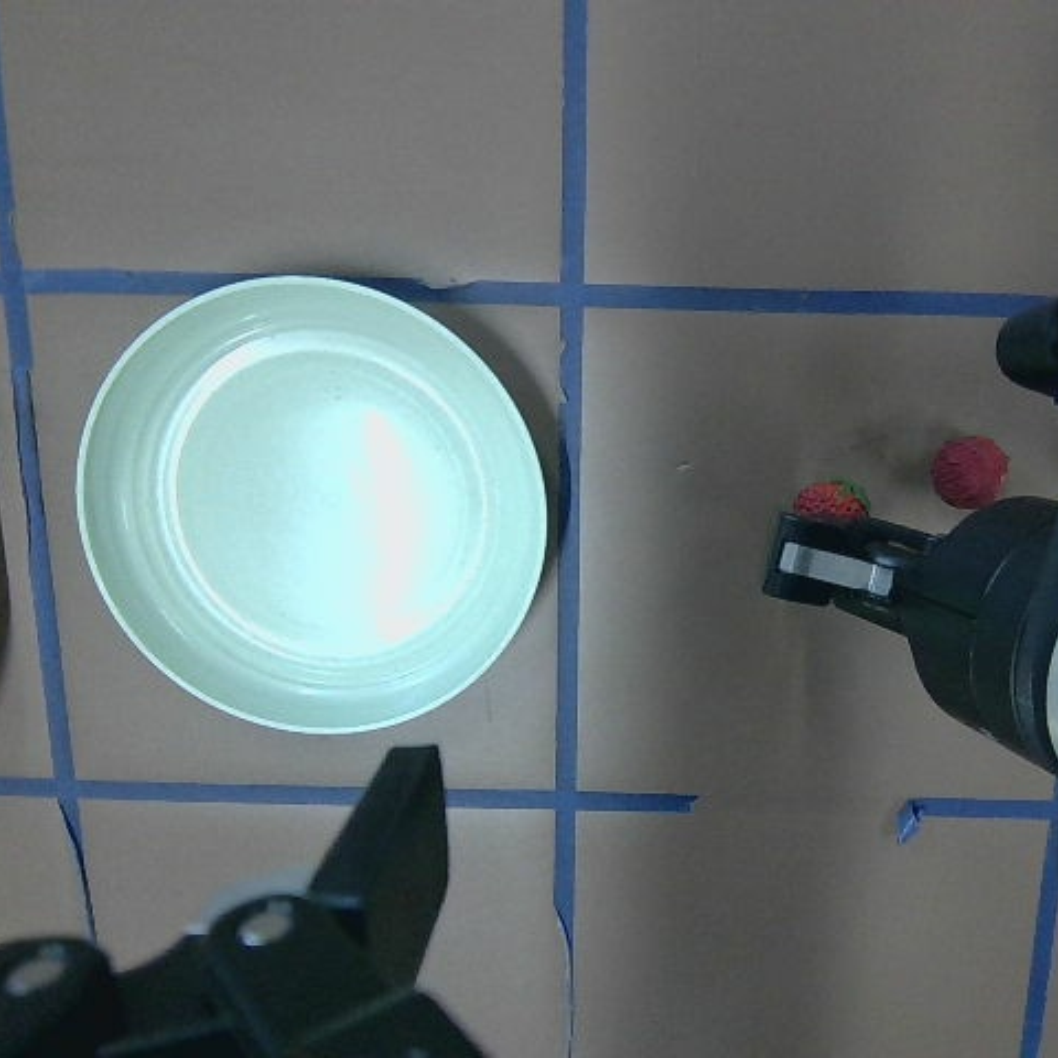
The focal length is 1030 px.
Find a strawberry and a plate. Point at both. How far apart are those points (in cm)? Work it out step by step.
Strawberry: at (838, 501), depth ≈ 43.0 cm
Plate: at (314, 497), depth ≈ 44.8 cm
Gap in the image plane ≈ 22.5 cm
Depth gap = 44.8 − 43.0 = 1.8 cm
Total distance = √(gap in the image plane² + depth gap²) = √(22.5² + 1.8²) = 22.6 cm
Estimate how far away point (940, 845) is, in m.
0.50
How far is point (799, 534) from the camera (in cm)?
34.8
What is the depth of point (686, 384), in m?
0.44
